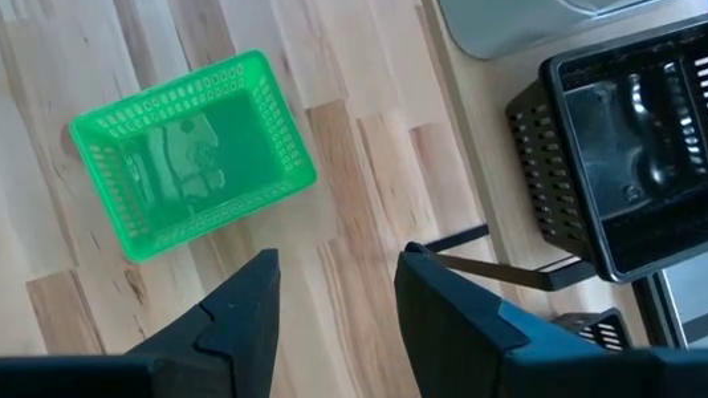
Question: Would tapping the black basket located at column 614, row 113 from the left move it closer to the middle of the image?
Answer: No.

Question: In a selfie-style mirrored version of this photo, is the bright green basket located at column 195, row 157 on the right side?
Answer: Yes.

